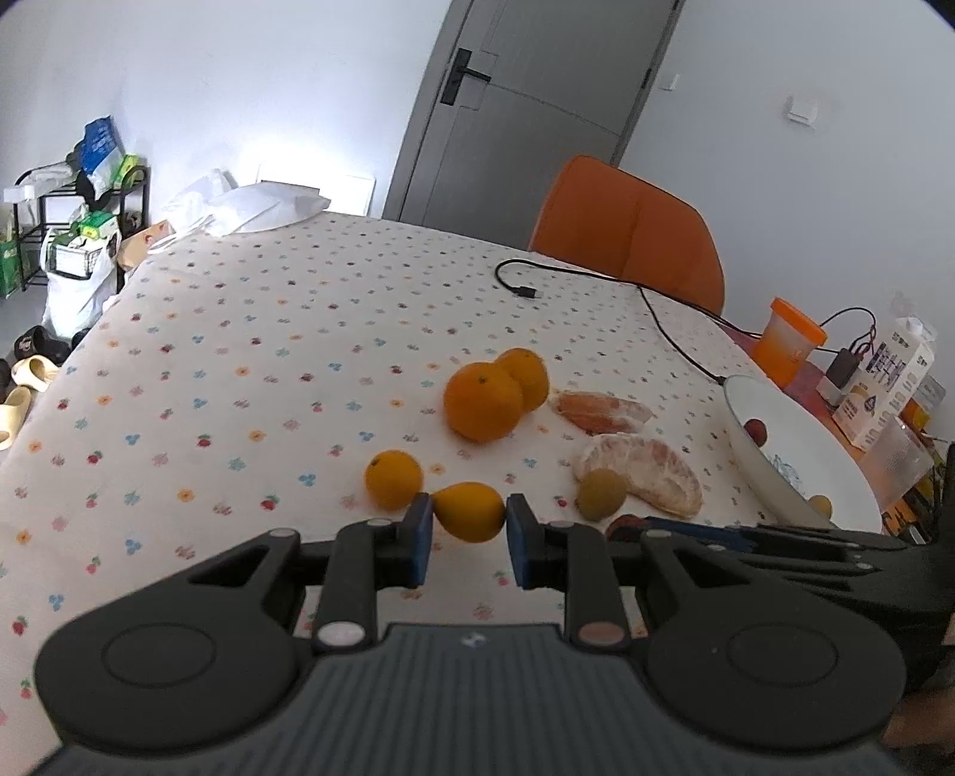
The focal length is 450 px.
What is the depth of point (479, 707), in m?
0.044
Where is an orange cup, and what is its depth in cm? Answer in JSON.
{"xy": [791, 335], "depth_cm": 50.1}
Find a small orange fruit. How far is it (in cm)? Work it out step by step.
Location: (482, 397)
Edges: (453, 374), (510, 431)
Apparent size = sqrt((510 - 453)**2 + (431 - 374)**2) = 81 px
Real size ~ 4.1 cm
Depth = focal length * real size / apparent size = 450 * 4.1 / 81 = 22.8 cm
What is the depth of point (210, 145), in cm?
125.0
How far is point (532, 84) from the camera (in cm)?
138.1
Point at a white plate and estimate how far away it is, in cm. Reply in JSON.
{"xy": [800, 443], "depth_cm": 36.1}
